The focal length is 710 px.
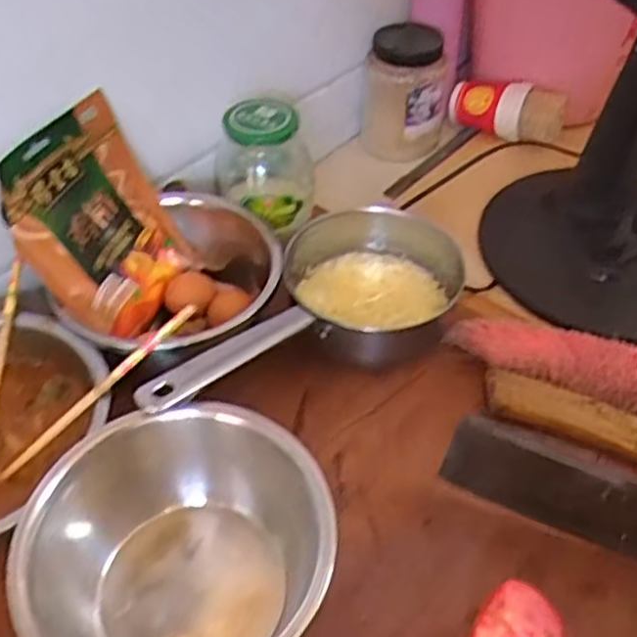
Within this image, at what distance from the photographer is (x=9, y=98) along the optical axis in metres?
1.09

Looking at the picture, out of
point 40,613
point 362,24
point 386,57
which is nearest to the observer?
point 40,613

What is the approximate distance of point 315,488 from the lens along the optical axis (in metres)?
0.48

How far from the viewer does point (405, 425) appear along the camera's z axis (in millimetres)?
602

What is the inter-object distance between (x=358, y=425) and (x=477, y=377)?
11.8cm

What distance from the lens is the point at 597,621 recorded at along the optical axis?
0.50 m

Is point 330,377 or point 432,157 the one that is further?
point 432,157

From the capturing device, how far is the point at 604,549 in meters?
0.52

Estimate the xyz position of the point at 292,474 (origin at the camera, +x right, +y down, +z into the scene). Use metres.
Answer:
(-0.019, 0.112, 0.514)

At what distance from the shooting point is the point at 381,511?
546 millimetres

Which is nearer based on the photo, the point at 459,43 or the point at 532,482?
the point at 532,482

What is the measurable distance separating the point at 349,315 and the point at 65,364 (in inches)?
9.84

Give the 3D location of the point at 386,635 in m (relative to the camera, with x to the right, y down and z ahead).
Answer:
(0.047, 0.218, 0.491)

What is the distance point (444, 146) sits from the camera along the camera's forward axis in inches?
36.19

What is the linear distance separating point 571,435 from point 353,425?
181 mm

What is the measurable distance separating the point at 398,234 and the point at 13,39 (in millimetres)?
720

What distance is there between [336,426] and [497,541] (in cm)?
15.7

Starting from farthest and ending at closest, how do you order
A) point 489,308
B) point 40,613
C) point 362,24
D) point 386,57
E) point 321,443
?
point 362,24
point 386,57
point 489,308
point 321,443
point 40,613

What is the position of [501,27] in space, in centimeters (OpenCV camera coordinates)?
(25.3, -40.1, 96.6)

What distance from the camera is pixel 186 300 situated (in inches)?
25.66

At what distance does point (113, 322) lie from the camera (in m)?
0.60

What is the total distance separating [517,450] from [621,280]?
0.33 meters

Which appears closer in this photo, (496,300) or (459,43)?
(496,300)
